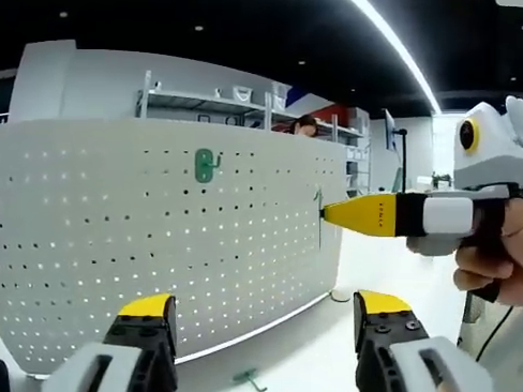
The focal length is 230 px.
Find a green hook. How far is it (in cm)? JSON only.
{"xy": [205, 165], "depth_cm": 29.0}
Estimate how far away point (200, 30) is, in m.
2.16
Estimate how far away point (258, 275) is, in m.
0.37
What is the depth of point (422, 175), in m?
4.55
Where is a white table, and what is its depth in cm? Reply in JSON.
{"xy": [292, 379], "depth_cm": 25.7}
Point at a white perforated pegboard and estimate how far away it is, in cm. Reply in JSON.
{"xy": [109, 240], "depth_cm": 21.9}
